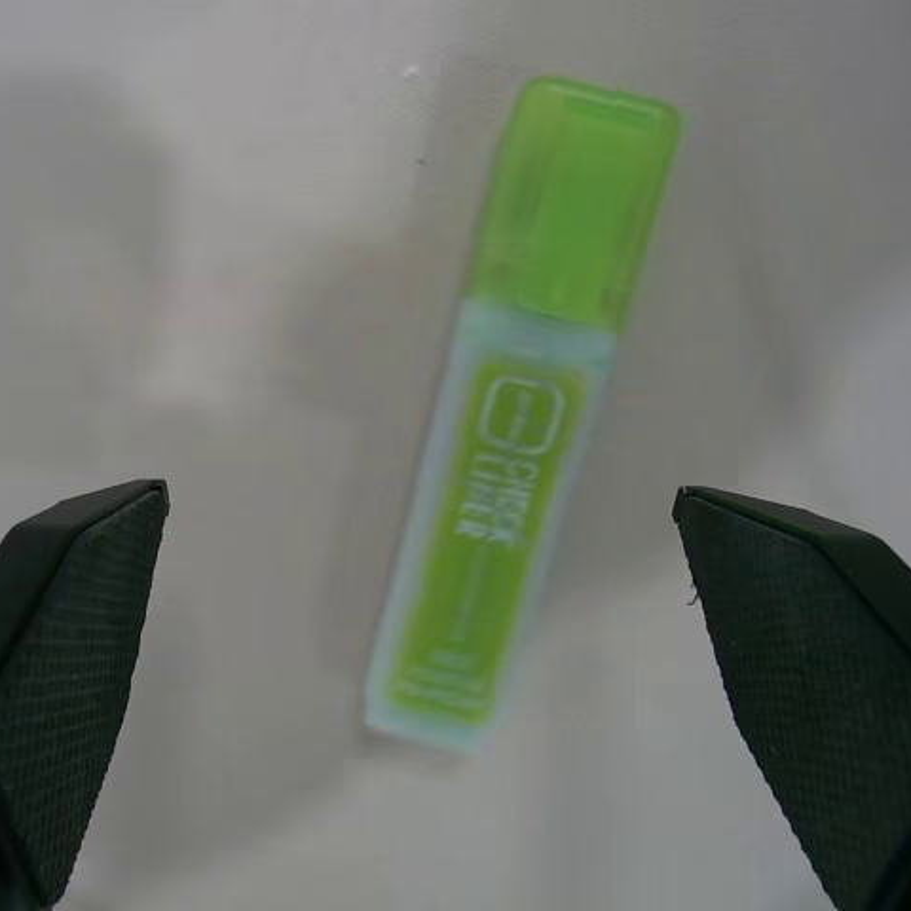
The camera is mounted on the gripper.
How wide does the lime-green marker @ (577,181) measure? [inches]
1.0 in, roughly.
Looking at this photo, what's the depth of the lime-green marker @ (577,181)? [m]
It's about 0.111 m away.
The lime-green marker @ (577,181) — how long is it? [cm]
Probably 11.3 cm.
